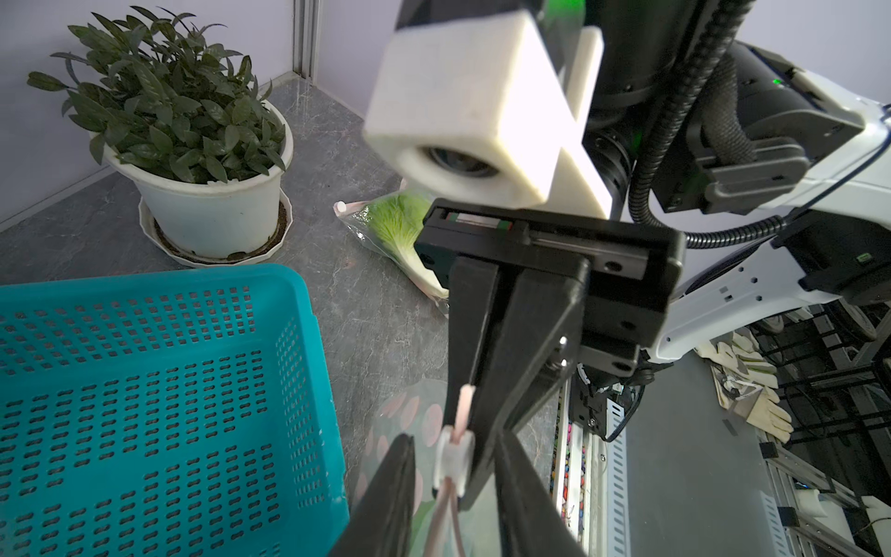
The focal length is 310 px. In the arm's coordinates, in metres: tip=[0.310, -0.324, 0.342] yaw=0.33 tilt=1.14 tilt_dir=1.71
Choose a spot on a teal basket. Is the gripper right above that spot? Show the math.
Teal basket: at (171, 436)
Spot straight below the gripper: (449, 451)
Offset right in the image ≈ -0.167 m
Offset up in the image ≈ 0.048 m
Image right, in the arm's axes = (cos(yaw), sin(yaw)) = (cos(0.33), sin(0.33)) = (0.946, 0.324)
Image up, in the arm's axes = (-sin(yaw), cos(yaw)) = (-0.324, 0.946)
Move = offset right × image right + offset up × image up = -0.167 × (0.946, 0.324) + 0.048 × (-0.324, 0.946) = (-0.174, -0.009) m
Target = tip + move = (0.310, -0.324) + (-0.174, -0.009) = (0.136, -0.333) m
Length of the move = √((-0.174)² + (-0.009)²) = 0.174 m
Lined up (within 0.02 m)? 0.174 ≥ 0.02, so no
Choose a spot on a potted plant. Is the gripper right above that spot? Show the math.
Potted plant: at (174, 117)
Spot straight below the gripper: (449, 451)
Offset right in the image ≈ -0.216 m
Offset up in the image ≈ 0.264 m
Image right, in the arm's axes = (cos(yaw), sin(yaw)) = (cos(0.33), sin(0.33)) = (0.946, 0.324)
Image up, in the arm's axes = (-sin(yaw), cos(yaw)) = (-0.324, 0.946)
Move = offset right × image right + offset up × image up = -0.216 × (0.946, 0.324) + 0.264 × (-0.324, 0.946) = (-0.290, 0.180) m
Target = tip + move = (0.310, -0.324) + (-0.290, 0.180) = (0.020, -0.144) m
Length of the move = √((-0.290)² + 0.180²) = 0.341 m
Lined up (within 0.02 m)? 0.341 ≥ 0.02, so no
